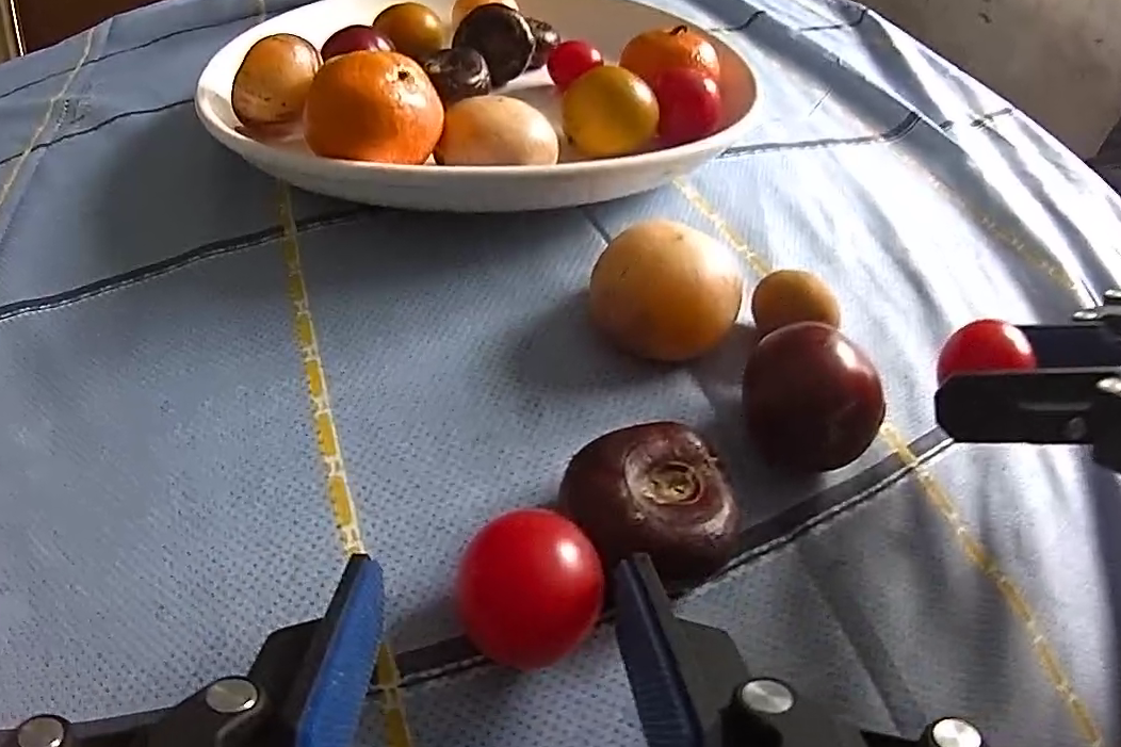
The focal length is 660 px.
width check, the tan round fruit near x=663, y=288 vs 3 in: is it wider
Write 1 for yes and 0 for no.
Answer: 0
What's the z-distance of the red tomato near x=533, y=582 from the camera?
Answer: 4.7 in
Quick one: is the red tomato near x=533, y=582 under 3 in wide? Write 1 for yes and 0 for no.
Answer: 1
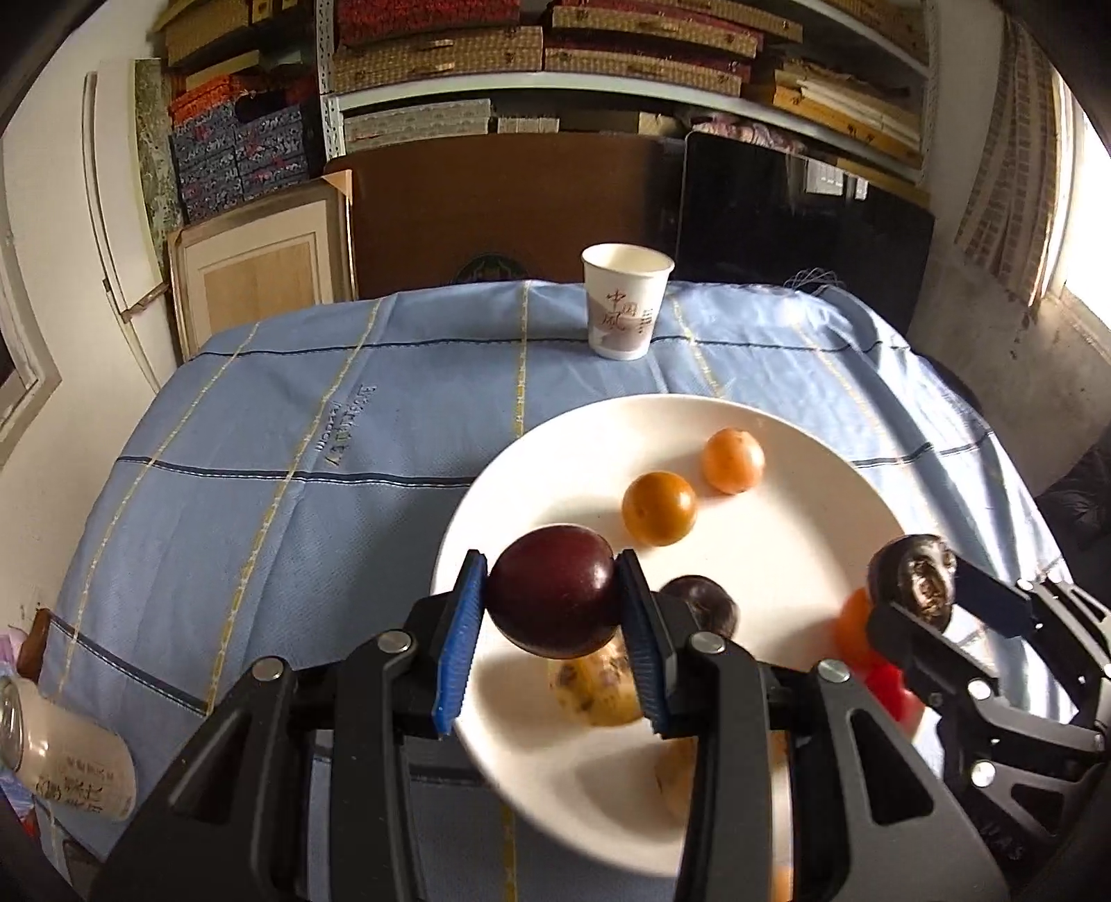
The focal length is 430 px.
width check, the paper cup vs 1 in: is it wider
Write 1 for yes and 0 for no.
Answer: 1
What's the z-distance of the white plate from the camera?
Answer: 8.5 in
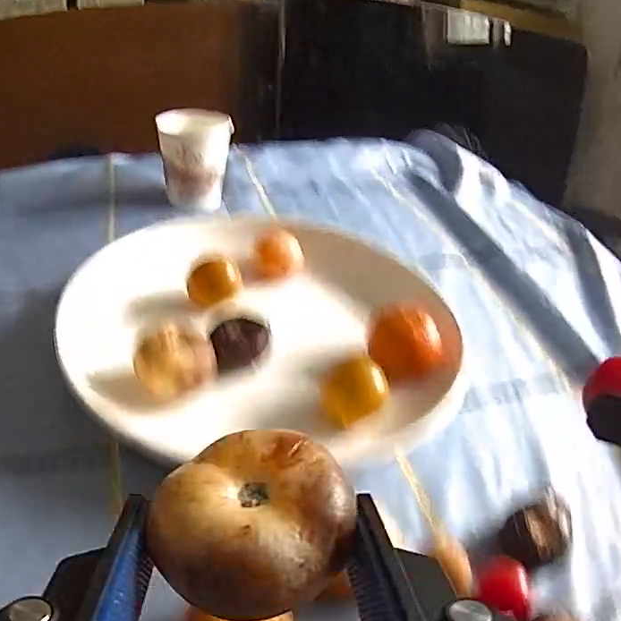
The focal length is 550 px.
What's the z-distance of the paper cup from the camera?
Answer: 18.7 in
